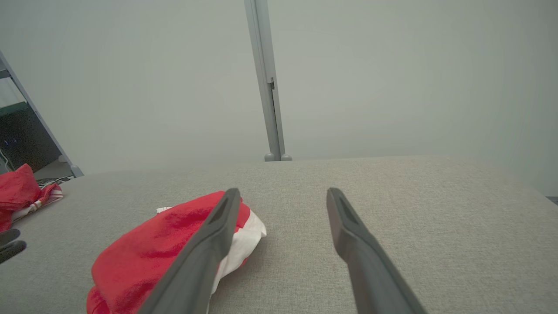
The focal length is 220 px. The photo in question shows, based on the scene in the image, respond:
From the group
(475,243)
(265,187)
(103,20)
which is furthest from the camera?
(103,20)

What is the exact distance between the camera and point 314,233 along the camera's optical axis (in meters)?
0.28

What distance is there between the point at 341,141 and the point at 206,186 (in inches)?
19.06

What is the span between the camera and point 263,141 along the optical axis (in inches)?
31.14

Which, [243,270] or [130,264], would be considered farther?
[243,270]

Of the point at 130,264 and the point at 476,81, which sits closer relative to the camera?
the point at 130,264

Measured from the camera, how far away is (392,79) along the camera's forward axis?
1.965ft

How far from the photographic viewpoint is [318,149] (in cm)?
75.3

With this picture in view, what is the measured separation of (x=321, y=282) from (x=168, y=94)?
0.78m

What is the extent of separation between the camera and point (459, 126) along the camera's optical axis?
2.073 feet

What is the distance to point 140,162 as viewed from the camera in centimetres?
92.9

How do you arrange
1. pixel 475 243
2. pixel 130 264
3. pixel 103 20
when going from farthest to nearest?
1. pixel 103 20
2. pixel 475 243
3. pixel 130 264

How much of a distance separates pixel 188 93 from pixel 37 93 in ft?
2.19

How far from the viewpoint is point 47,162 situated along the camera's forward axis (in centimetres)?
179.7

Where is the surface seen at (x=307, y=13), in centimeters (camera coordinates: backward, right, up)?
(-55.2, 7.3, 41.7)

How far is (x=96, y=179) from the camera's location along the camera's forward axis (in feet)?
1.75

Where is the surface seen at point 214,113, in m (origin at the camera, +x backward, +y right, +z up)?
(-0.758, -0.227, 0.216)

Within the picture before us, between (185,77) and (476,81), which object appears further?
(185,77)

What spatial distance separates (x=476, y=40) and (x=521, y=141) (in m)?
0.35

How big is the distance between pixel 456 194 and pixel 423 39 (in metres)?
0.45

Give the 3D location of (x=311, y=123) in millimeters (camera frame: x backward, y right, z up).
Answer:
(-708, 107, 168)

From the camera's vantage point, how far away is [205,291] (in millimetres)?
65

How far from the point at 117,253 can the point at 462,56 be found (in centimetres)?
80.8
